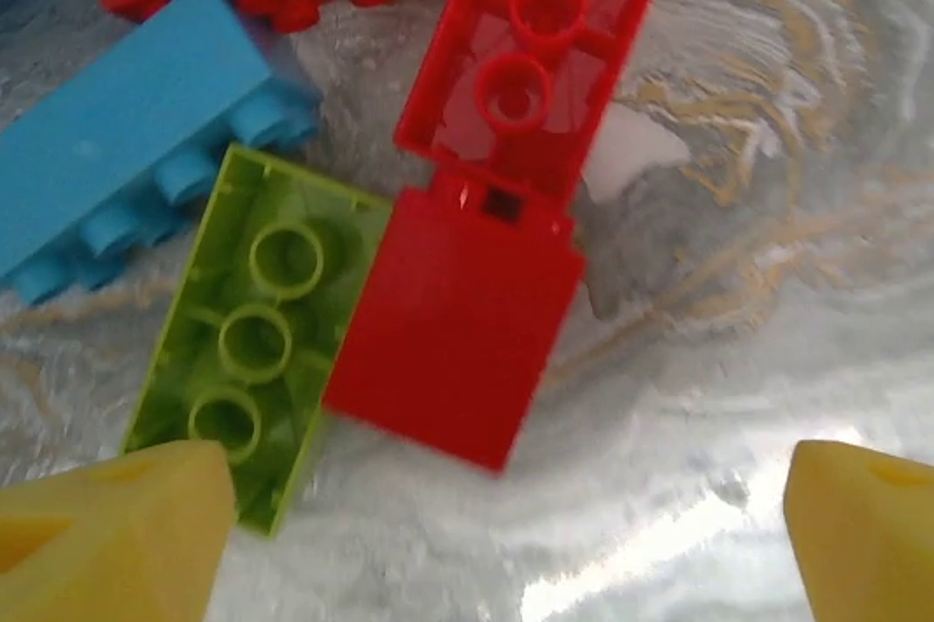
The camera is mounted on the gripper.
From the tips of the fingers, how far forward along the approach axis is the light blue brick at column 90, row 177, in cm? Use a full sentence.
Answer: The gripper's remaining advance to be level with the light blue brick at column 90, row 177 is 3.3 cm.
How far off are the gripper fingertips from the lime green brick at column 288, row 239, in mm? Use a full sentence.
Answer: The lime green brick at column 288, row 239 lies roughly 63 mm from the fingertips.
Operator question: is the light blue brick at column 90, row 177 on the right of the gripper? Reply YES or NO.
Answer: NO
